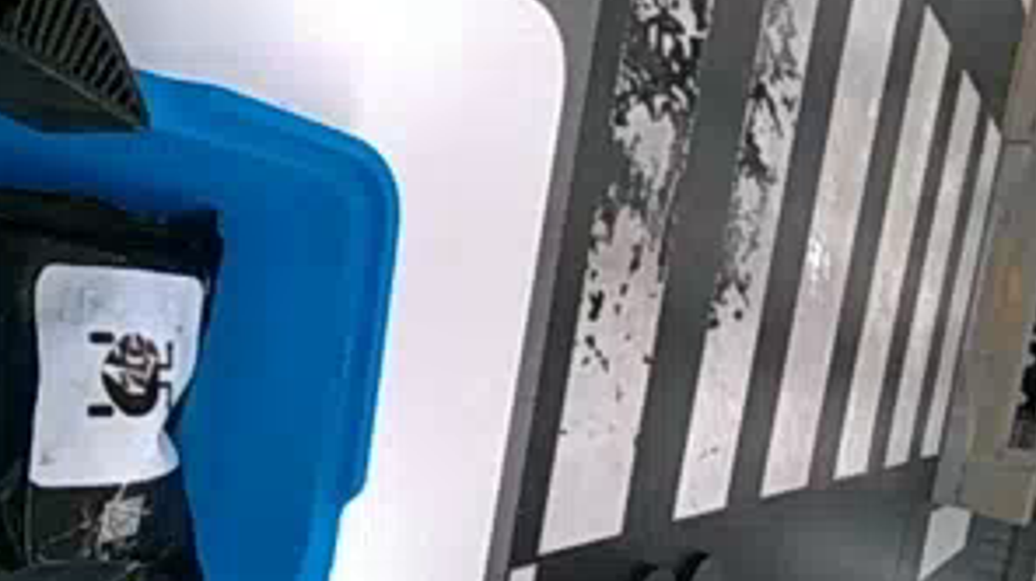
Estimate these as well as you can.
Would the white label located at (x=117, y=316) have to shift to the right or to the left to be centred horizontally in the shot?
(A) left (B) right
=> (B) right
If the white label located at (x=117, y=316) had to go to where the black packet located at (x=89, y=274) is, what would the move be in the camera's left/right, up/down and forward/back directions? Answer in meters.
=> 0.005m left, then 0.012m up, then 0.008m back.
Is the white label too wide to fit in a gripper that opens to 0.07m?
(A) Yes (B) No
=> (B) No
